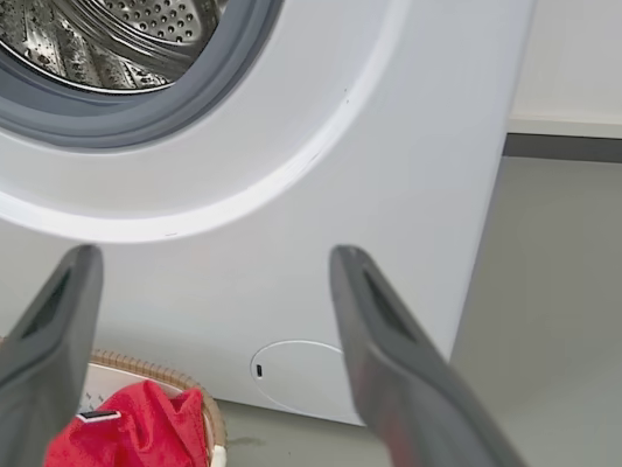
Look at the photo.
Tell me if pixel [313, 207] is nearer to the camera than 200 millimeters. No.
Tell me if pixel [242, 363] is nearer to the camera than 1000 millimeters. Yes.
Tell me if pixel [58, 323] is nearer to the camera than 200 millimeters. Yes.
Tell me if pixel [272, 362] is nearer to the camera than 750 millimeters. Yes.
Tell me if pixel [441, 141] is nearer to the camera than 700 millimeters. Yes.
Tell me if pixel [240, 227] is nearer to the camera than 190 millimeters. No.
